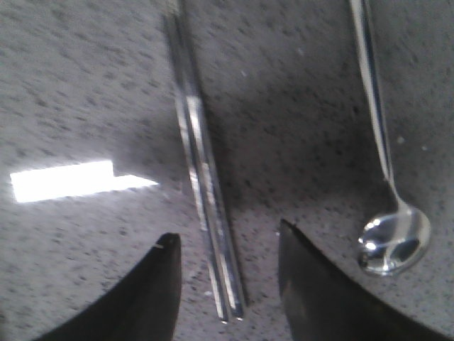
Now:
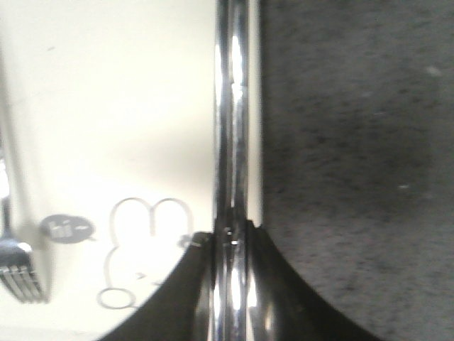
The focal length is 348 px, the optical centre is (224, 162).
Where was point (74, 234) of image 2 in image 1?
out of view
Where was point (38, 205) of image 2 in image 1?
out of view
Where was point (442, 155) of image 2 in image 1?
[169, 148]
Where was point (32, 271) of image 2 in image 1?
out of view
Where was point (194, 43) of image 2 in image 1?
out of view
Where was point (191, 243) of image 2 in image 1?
on the gripper
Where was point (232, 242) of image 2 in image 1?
moved
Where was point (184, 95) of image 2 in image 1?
out of view
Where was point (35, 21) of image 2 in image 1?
out of view
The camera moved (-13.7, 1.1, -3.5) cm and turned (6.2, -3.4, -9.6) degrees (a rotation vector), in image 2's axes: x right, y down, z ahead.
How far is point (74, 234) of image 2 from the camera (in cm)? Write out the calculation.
In image 1: out of view, so can't triangulate
Depth by eye ≈ 20.7 cm
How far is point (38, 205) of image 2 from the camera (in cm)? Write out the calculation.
In image 1: out of view, so can't triangulate
Depth by eye ≈ 20.5 cm
